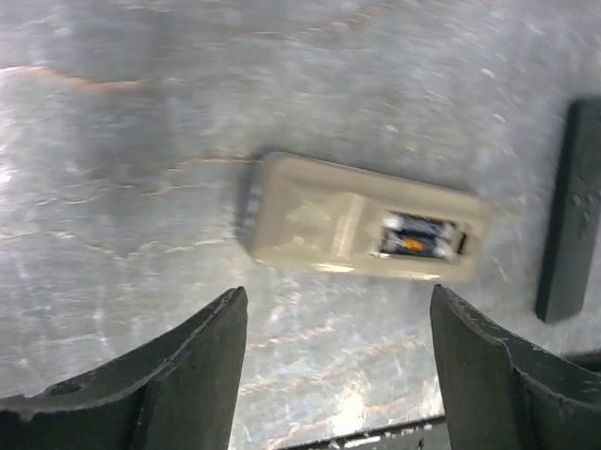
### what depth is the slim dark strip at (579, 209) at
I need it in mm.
Roughly 292 mm.

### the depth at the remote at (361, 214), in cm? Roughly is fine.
Close to 21 cm.

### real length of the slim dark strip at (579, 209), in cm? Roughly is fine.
close to 15 cm

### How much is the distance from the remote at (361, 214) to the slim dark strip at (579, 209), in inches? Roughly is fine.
Roughly 6 in.

